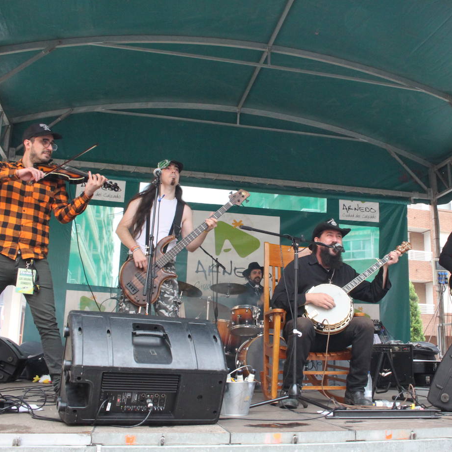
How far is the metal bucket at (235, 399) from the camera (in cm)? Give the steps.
Edges: (237, 381), (237, 416)
True size ≈ 21.2 cm
Apparent size = 416 − 381 = 35 px
Focal length ≈ 520 px
Distance = focal length × true size ÷ apparent size = 520 × 21.2 ÷ 35 = 315.0 cm
